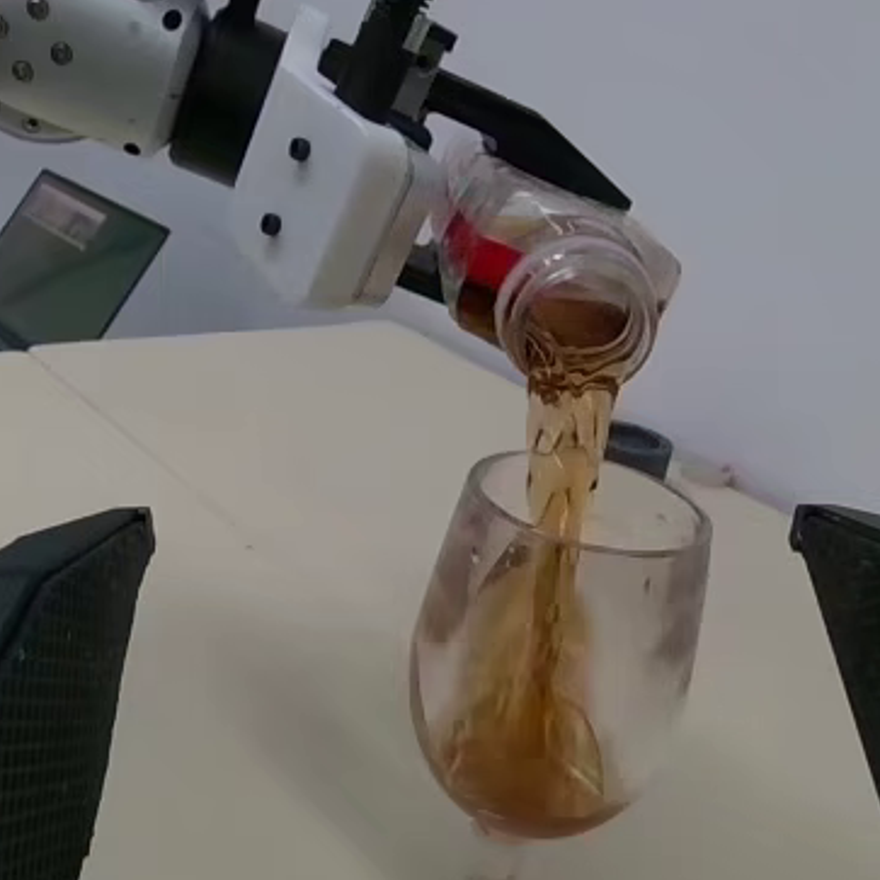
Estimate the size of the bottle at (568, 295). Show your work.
Real size ≈ 6.1 cm
Edges: (443, 239), (655, 334)
Size in the image = sqrt((655 - 443)^2 + (334 - 239)^2) = 232 px
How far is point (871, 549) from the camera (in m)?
0.088
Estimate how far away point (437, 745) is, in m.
0.223
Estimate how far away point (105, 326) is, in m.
0.920
